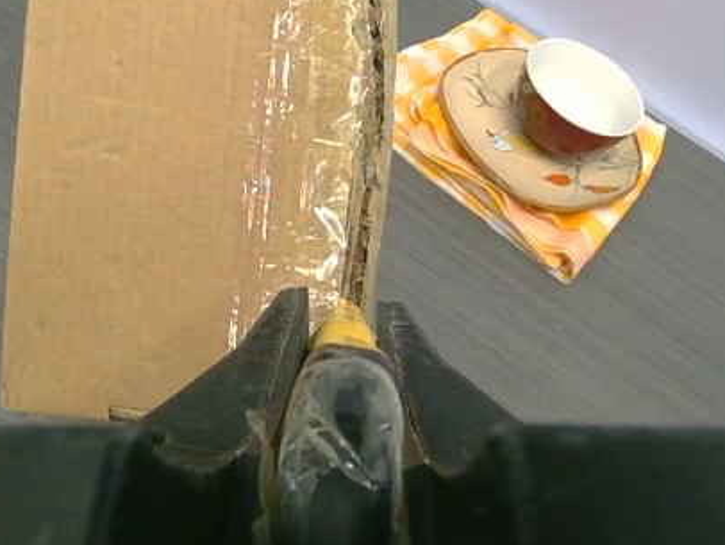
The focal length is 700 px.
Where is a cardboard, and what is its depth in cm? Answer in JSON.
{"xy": [206, 129], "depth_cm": 19.4}
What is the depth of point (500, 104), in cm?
65.8
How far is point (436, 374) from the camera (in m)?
0.099
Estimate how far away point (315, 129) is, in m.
0.190
